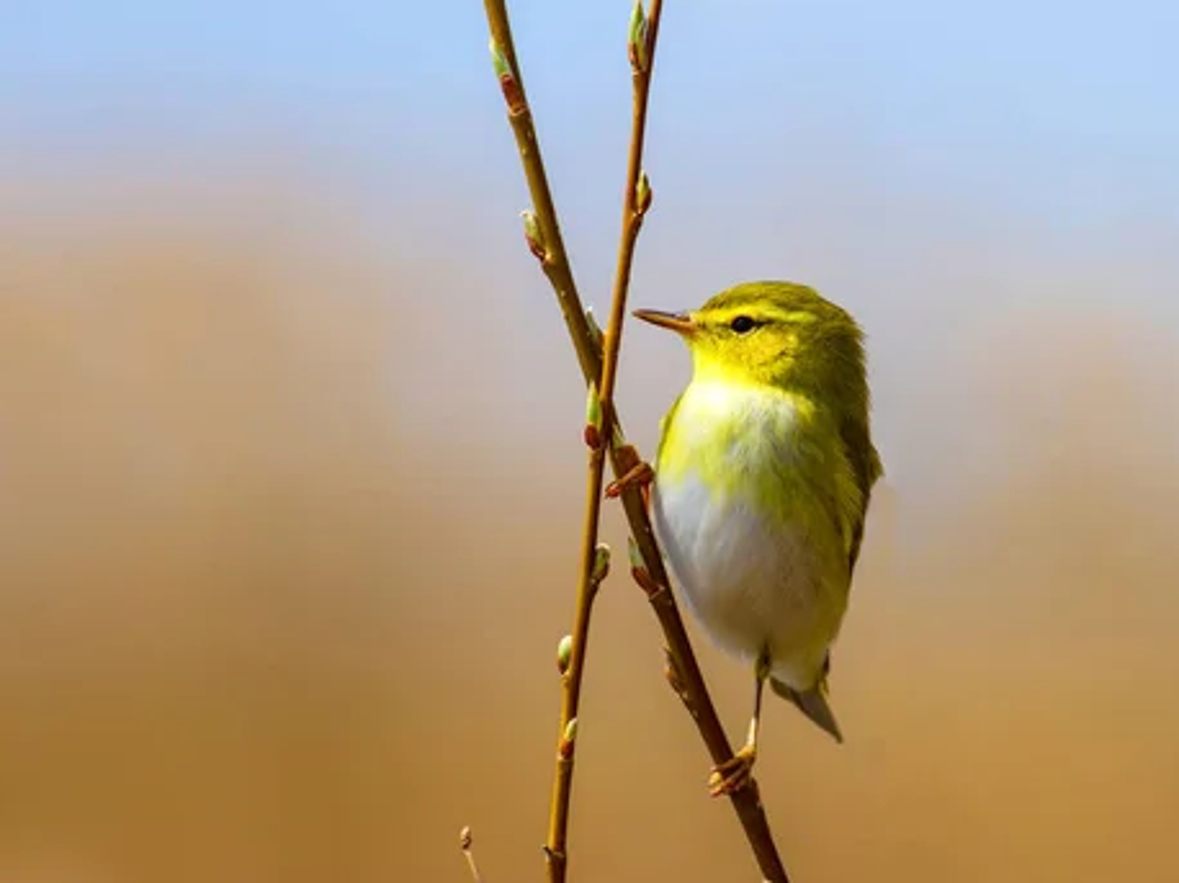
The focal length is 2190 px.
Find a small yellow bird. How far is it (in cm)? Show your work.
Pixel: (768, 485)
Opposite edges: (747, 778), (768, 284)
Apparent size = √((768 − 747)² + (778 − 284)²) = 494 px
True size ≈ 8.7 cm
Depth = focal length × true size / apparent size = 2190 × 8.7 / 494 = 38.6 cm
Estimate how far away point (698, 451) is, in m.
0.371
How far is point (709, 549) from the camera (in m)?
0.374
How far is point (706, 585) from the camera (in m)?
0.380
